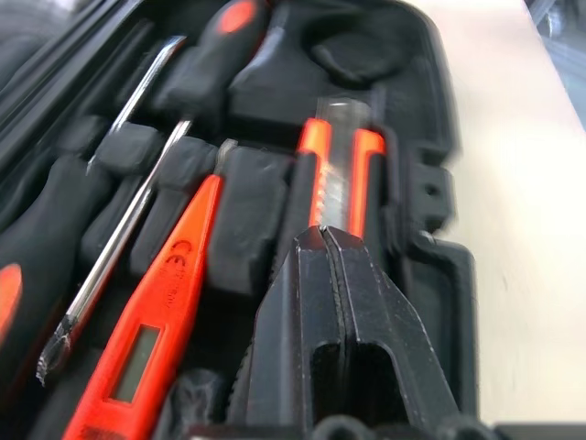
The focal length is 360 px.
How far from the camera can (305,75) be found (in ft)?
0.493

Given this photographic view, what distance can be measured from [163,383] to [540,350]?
115mm

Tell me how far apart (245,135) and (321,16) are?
0.274 ft

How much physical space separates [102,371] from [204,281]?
3.2 centimetres

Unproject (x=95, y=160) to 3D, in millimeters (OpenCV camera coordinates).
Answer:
(-64, -20, 117)

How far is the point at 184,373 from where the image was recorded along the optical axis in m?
0.088

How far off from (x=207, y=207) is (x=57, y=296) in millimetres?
46

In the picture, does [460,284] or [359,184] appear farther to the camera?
[359,184]

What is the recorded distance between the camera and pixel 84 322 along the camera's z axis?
0.094m

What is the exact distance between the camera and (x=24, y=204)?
0.109 metres

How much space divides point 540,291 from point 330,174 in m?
0.086

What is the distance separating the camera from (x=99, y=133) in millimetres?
127

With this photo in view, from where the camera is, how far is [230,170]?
11.9 centimetres

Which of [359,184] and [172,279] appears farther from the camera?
[359,184]

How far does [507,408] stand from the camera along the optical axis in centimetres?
10.6

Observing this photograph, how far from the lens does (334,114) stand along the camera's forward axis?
0.143m

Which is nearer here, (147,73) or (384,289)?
(384,289)

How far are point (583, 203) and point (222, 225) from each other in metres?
0.152

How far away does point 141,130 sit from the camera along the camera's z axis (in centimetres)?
12.5

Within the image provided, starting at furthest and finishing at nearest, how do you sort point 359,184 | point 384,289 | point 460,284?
1. point 359,184
2. point 460,284
3. point 384,289

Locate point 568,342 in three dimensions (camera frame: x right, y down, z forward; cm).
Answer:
(9.0, 4.0, 11.7)

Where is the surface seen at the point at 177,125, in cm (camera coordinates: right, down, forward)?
(-4.5, -3.7, 13.9)

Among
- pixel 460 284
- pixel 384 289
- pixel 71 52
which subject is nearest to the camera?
pixel 384 289
